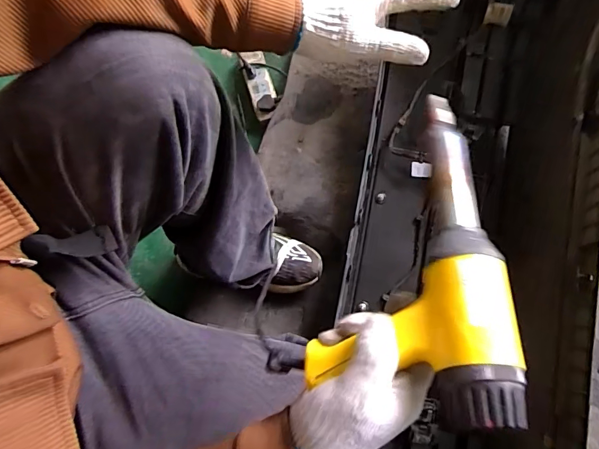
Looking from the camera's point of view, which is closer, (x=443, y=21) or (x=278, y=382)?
(x=278, y=382)

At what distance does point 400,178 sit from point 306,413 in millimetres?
631

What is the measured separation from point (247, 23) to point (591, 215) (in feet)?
1.828

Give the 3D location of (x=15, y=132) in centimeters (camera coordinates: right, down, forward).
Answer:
(-24.5, -7.9, 36.9)

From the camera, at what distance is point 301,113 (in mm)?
897

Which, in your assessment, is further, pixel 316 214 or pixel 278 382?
pixel 316 214

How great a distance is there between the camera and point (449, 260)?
310 mm

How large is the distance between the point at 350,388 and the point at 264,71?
76.6 centimetres

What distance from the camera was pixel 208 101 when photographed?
0.404 metres

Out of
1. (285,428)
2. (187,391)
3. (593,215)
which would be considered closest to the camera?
(285,428)

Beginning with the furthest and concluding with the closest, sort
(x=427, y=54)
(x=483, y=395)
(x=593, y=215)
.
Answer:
(x=593, y=215), (x=427, y=54), (x=483, y=395)

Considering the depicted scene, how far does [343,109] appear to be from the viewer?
897mm

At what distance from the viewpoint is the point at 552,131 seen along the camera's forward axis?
2.649 ft

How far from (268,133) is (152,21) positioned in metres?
0.510

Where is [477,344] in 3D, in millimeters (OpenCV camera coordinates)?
(124, 83, 277)

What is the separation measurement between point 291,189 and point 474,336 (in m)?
0.593

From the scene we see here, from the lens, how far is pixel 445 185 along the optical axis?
14.07 inches

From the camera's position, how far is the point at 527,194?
2.685 ft

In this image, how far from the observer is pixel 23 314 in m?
0.286

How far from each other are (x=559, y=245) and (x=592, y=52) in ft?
1.100

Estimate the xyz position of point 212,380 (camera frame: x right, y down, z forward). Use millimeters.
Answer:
(-102, 185, 483)

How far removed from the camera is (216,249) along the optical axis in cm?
59.7
